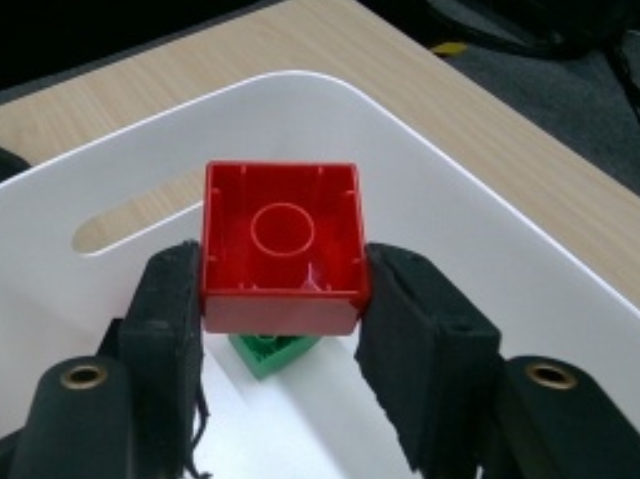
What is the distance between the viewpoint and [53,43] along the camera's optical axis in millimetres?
720

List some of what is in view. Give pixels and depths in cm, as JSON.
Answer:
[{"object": "green block", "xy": [269, 352], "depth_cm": 29.1}]

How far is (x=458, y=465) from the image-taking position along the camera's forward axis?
8.1 cm

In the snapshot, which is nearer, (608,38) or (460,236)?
(460,236)

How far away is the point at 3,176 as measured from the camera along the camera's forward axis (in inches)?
12.62

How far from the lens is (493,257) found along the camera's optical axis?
0.733 feet

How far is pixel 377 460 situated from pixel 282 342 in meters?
0.08

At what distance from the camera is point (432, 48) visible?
1649 millimetres

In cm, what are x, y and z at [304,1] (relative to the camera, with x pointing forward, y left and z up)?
(55.9, 1.7, 24.1)

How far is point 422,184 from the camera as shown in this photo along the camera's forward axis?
0.768ft

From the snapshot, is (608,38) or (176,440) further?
(608,38)

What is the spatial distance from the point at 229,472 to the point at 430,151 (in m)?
0.18

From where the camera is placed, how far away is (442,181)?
0.739ft

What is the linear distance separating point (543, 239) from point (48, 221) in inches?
7.36

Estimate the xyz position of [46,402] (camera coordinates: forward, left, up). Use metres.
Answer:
(0.059, 0.032, -0.019)

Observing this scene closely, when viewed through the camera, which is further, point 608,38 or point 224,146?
point 608,38

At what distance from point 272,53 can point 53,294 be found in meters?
0.34

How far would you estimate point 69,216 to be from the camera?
21.6 centimetres
